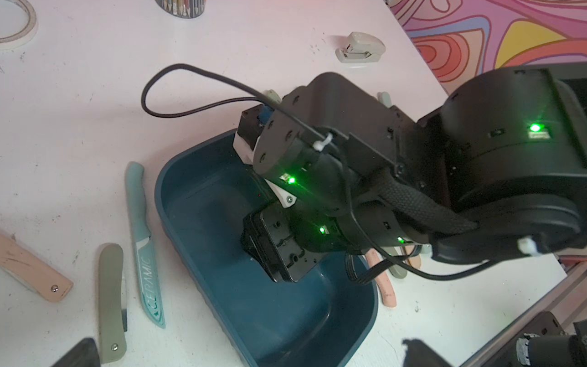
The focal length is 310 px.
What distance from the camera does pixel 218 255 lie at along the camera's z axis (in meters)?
0.329

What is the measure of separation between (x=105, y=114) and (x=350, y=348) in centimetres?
35.8

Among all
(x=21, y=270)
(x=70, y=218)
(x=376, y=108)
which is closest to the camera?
(x=376, y=108)

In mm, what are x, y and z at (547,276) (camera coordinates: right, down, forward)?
(420, 147, 590)

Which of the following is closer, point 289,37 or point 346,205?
point 346,205

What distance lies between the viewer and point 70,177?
11.53 inches

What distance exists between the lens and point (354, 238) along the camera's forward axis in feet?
0.742

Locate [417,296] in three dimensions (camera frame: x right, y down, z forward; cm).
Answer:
(16.1, 14.1, 44.0)

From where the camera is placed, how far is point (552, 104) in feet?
0.535

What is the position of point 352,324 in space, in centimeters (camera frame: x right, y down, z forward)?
(5.8, 13.5, 32.7)

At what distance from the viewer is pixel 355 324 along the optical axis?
32.4 cm

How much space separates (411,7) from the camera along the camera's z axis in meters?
0.829

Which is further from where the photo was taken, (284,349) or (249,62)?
(249,62)

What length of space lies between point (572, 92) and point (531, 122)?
3.1cm

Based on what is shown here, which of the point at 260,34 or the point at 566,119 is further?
the point at 260,34

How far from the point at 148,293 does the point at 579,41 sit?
786 mm

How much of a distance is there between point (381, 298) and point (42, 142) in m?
0.435

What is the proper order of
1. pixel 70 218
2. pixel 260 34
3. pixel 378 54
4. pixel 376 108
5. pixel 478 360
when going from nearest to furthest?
pixel 376 108, pixel 70 218, pixel 478 360, pixel 260 34, pixel 378 54

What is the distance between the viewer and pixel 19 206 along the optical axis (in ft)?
0.854

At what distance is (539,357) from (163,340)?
46.9 centimetres

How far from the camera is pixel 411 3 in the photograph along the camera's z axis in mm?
827

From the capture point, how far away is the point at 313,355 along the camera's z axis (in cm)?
31.5

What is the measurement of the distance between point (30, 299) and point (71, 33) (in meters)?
0.315
